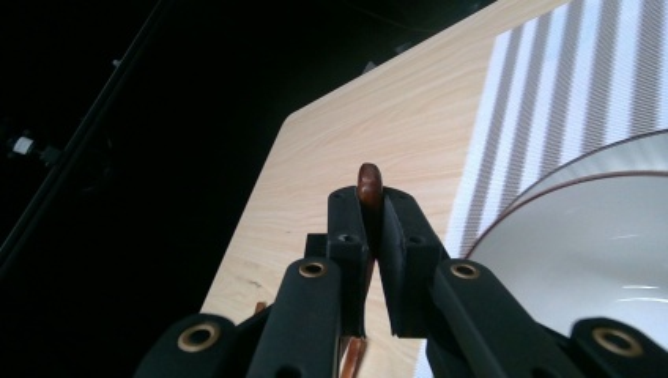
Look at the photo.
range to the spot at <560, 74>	243 millimetres
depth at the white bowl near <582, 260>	140 millimetres
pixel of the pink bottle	no pink bottle in view
